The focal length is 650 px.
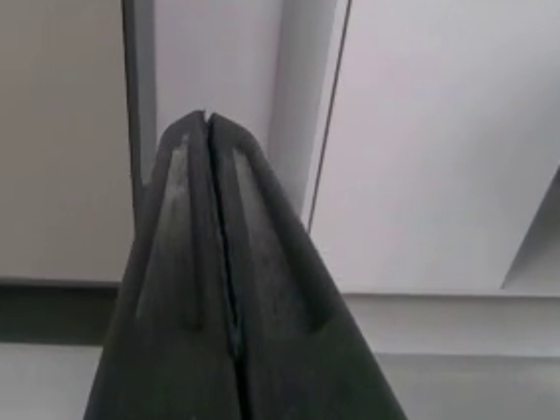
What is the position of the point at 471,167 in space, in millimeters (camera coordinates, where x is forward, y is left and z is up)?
(700, -187, 44)

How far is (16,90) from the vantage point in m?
0.569

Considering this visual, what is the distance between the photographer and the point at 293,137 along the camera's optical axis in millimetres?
763

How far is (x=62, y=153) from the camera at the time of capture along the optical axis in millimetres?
625

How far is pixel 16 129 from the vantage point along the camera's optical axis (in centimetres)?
59.9

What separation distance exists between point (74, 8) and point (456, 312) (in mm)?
661

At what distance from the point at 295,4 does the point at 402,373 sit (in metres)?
0.495

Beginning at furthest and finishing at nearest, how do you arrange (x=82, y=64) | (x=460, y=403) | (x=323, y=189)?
1. (x=460, y=403)
2. (x=323, y=189)
3. (x=82, y=64)

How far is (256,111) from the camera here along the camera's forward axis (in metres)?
0.948

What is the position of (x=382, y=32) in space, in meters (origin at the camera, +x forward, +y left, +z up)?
(0.583, -0.086, 0.153)

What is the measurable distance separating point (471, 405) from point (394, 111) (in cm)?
44.1

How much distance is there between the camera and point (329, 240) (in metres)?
0.755

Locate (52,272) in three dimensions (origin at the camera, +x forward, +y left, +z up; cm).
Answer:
(74.1, 26.7, -7.5)

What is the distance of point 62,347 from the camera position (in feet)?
2.786

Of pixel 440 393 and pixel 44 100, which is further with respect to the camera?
pixel 440 393

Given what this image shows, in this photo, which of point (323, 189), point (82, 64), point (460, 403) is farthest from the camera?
point (460, 403)

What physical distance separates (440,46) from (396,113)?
0.074 meters

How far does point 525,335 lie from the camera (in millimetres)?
947

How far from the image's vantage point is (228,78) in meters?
0.913

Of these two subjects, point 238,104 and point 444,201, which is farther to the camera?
point 238,104

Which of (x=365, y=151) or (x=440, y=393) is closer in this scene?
(x=365, y=151)

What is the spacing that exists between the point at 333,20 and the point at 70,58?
233mm

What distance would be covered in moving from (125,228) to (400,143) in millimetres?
299
